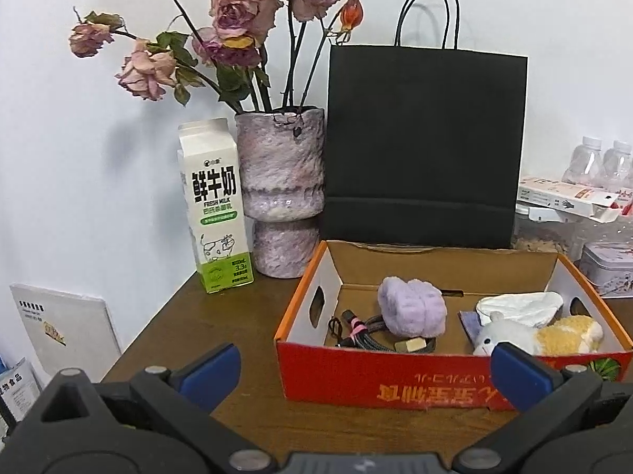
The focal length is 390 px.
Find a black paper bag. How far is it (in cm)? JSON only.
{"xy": [424, 127], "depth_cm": 47.6}
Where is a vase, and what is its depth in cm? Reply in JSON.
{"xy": [281, 165], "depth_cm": 49.4}
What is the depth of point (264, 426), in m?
0.314
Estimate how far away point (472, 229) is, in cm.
51.7
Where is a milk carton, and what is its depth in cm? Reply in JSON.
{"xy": [208, 158], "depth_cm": 46.3}
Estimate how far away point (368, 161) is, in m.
0.498
